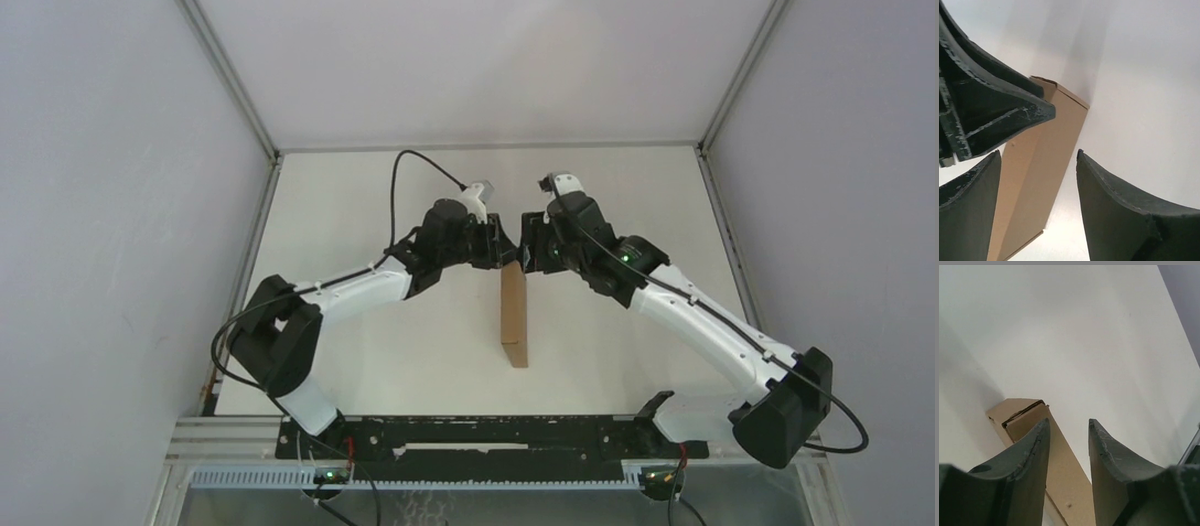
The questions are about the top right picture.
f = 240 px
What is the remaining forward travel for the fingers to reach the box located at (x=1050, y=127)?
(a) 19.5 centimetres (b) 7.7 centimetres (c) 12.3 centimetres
(b)
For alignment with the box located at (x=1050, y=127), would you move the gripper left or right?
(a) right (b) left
(a)
